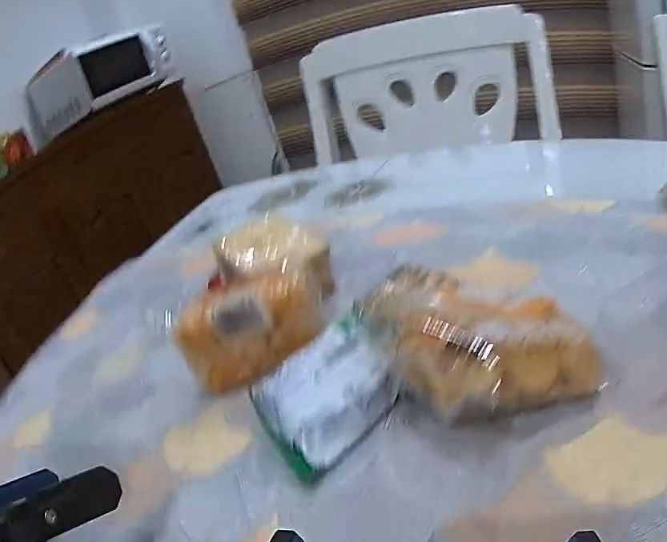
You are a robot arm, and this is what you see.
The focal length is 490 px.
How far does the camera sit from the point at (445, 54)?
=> Approximately 66.9 centimeters
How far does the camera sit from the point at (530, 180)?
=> Approximately 42.2 centimeters
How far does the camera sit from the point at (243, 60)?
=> Approximately 181.8 centimeters
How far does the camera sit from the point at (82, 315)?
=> Approximately 47.8 centimeters
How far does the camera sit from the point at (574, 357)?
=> Approximately 17.2 centimeters
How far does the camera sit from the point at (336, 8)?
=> Approximately 160.7 centimeters
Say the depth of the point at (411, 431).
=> Approximately 19.9 centimeters
